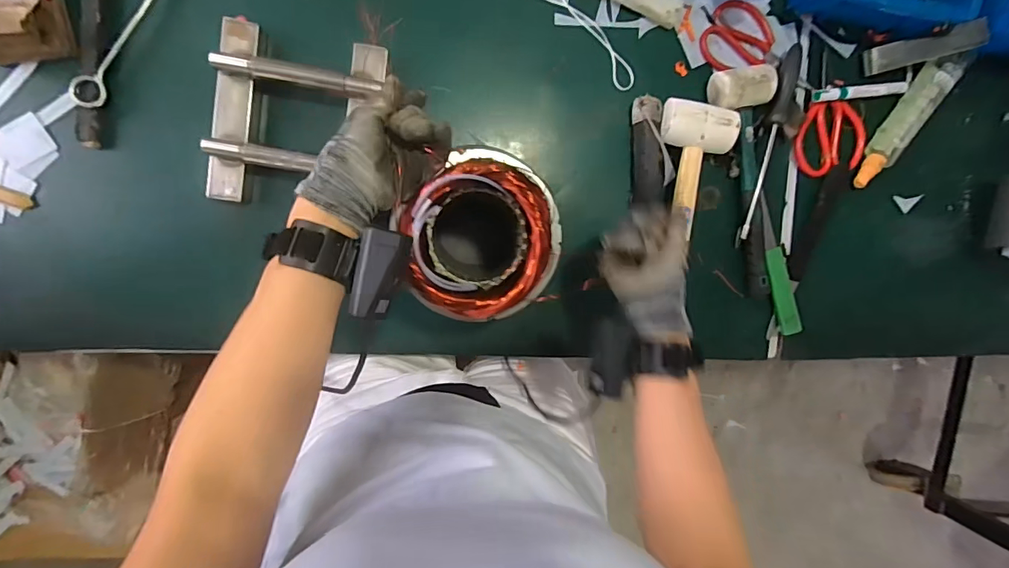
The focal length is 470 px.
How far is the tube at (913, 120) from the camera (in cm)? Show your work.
Opposite edges: (956, 53), (853, 186)
True span ≈ 21.8 cm
Apparent span = √((956 - 853)² + (186 - 53)²) = 168 px
Distance from the camera = focal length × true span / apparent span = 470 × 21.8 / 168 = 61.0 cm
